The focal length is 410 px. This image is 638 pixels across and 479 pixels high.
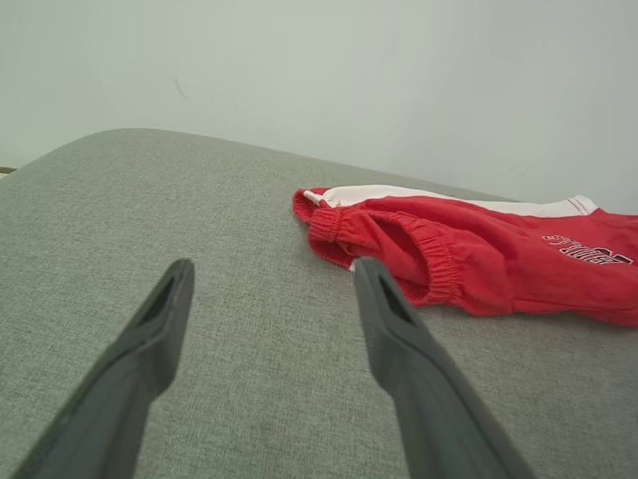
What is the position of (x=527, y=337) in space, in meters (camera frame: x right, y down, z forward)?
(0.125, 0.059, 0.261)

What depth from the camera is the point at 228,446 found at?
0.174 meters

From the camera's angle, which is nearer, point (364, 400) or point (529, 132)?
point (364, 400)

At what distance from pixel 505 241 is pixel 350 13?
0.401m

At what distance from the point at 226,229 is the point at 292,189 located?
93 millimetres

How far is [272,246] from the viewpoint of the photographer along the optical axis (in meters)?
0.285

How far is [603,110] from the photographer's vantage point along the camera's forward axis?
577 mm

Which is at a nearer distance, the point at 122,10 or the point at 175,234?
the point at 175,234

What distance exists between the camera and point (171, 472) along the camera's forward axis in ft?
0.527

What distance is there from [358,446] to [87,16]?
641 mm

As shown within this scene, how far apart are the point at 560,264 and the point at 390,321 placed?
21.9 cm

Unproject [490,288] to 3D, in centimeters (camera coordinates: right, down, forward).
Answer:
(10.1, 2.9, 25.6)

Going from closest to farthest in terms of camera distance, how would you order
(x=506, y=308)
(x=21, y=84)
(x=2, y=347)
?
(x=2, y=347), (x=506, y=308), (x=21, y=84)

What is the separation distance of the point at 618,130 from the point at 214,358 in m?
0.634

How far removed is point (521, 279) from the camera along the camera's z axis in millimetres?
260

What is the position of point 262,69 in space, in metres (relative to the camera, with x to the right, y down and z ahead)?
(-0.078, -0.239, 0.563)

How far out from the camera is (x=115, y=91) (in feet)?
1.909

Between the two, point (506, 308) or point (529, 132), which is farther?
point (529, 132)

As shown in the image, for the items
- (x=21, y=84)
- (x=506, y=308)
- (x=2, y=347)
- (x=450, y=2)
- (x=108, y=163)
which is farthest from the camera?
(x=21, y=84)

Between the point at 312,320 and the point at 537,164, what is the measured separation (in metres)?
0.517

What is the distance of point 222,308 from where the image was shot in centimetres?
23.1

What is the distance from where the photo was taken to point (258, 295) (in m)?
0.245

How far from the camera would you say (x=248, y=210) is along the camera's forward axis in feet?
1.049
